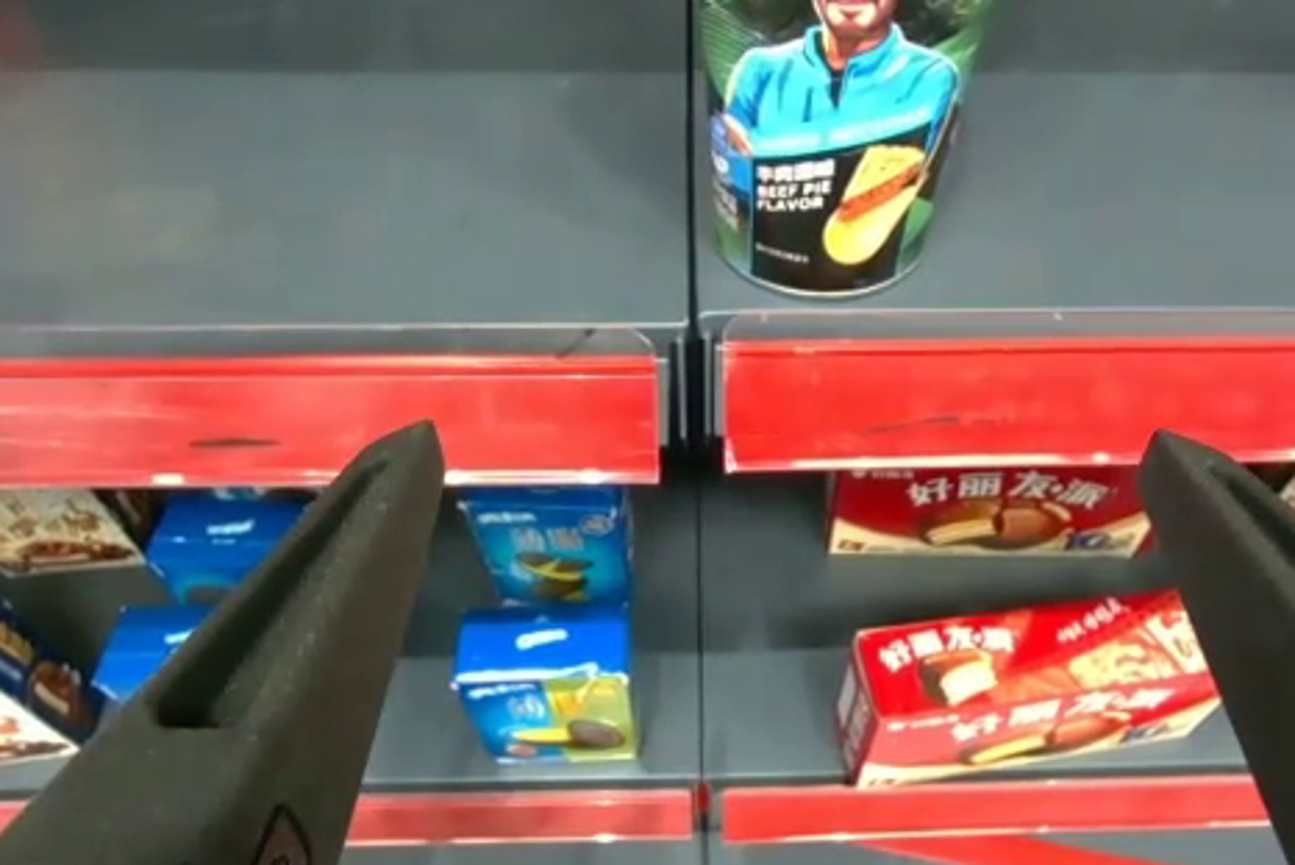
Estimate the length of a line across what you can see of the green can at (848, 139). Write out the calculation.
True size ≈ 6.2 cm
Opposite edges: (710, 139), (951, 139)
Apparent size = 951 - 710 = 241 px
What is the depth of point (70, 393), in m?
0.258
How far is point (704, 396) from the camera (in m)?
0.260
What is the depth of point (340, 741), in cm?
9.0
